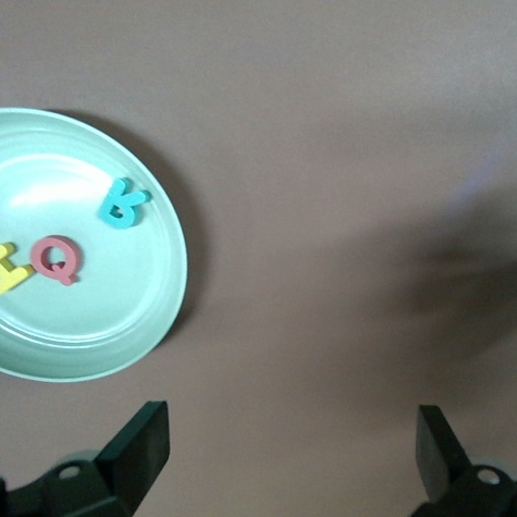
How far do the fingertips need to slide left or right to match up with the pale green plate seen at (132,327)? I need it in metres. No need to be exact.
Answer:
Roughly 0.14m left.
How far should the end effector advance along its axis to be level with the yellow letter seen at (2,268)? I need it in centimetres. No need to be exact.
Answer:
Around 15cm forward.
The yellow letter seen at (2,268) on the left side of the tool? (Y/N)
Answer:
Y
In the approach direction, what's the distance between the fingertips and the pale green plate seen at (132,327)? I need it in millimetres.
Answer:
About 167mm, forward only.
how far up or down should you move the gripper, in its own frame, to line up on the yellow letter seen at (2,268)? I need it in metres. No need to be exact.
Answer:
The gripper should go 0.05m up.
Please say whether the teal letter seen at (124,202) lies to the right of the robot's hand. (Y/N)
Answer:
N
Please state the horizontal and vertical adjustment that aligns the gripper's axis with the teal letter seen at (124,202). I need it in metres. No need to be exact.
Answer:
You'd move 0.13m left and 0.09m up.
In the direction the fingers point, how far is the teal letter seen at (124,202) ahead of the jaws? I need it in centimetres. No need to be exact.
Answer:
About 15cm.
